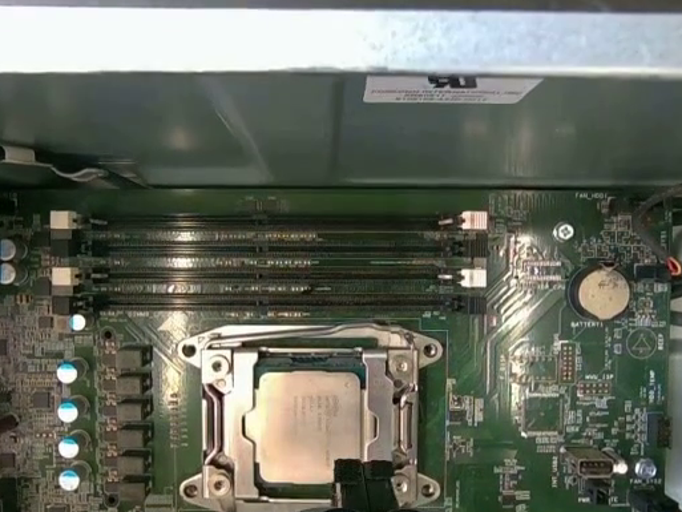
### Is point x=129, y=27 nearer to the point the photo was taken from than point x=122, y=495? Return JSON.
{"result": true}

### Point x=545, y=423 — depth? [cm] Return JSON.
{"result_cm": 20.8}

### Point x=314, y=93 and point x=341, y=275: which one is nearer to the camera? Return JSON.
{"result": "point x=314, y=93"}

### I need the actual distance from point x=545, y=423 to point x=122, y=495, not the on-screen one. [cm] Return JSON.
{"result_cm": 16.8}

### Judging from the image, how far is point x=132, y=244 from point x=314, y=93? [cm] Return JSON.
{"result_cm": 12.8}

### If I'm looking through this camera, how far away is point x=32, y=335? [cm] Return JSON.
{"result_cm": 20.1}

